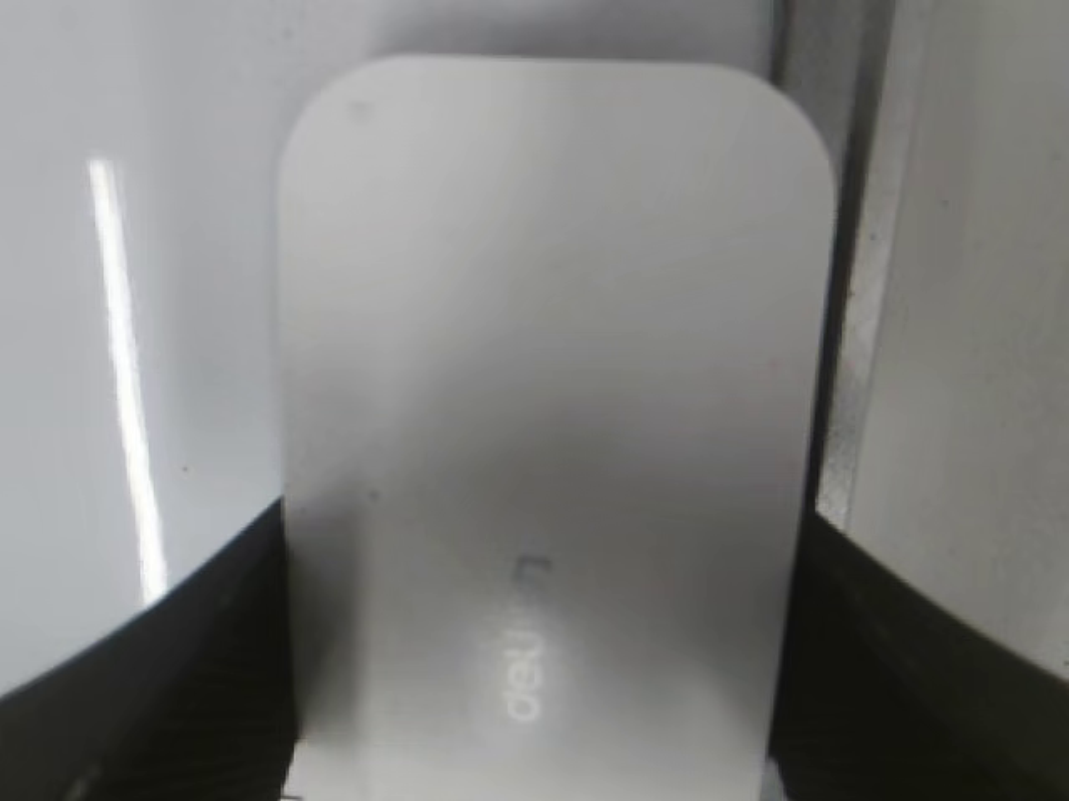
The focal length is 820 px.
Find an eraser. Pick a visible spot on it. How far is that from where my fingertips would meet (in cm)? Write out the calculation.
Where the fingertips would meet: pixel (530, 541), depth ≈ 12.1 cm
Eraser: pixel (552, 332), depth ≈ 9.0 cm
Ahead = object depth - fingertip depth = 9.0 - 12.1 = -3.1 cm
Right of the fingertips ≈ 0.3 cm
Down from the fingertips ≈ -3.0 cm
Straight-line distance = √(ahead² + right² + down²) = √((-3.1)² + 0.3² + (-3.0)²) = 4.3 cm
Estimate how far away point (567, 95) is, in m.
0.086
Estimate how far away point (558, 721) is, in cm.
9.8
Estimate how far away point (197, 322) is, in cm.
13.4
